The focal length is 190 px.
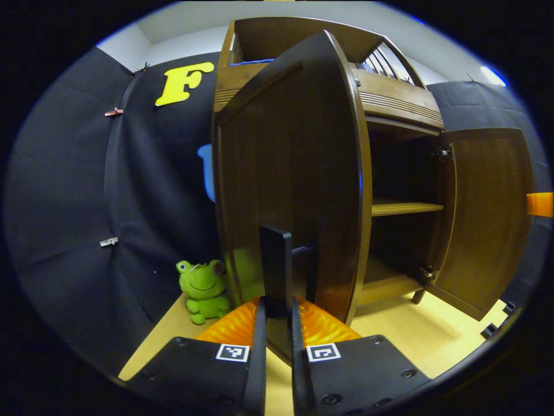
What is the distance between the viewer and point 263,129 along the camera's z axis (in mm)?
187

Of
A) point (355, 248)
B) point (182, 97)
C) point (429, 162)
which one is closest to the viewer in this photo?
point (355, 248)

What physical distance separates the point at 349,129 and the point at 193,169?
2.503 feet

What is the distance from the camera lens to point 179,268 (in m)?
0.456

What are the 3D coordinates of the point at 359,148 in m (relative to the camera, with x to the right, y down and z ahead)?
(0.049, -0.041, 0.098)

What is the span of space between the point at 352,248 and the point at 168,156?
2.779 ft

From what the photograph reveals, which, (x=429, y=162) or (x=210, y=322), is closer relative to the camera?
(x=429, y=162)

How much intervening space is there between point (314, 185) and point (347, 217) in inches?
1.56

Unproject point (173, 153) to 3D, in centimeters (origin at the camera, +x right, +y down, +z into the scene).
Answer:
(-45.8, -27.6, 70.0)

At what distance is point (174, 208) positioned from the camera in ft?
2.443

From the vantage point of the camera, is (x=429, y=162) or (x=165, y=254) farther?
(x=165, y=254)

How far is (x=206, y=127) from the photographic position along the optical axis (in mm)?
701

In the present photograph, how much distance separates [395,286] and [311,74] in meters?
0.627

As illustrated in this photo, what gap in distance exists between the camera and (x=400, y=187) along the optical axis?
0.542 meters

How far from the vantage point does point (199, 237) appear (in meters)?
0.788

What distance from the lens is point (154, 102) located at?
0.623 meters

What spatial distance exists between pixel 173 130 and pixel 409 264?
114.2 centimetres

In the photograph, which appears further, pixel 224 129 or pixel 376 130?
pixel 376 130

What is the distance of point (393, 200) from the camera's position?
47.1 centimetres

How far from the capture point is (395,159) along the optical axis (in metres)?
0.550

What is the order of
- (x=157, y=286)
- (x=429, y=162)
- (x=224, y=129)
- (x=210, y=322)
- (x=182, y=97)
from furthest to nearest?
1. (x=157, y=286)
2. (x=182, y=97)
3. (x=210, y=322)
4. (x=429, y=162)
5. (x=224, y=129)

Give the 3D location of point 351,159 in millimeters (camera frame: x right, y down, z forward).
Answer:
(46, -34, 104)

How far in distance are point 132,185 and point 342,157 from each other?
92.3cm
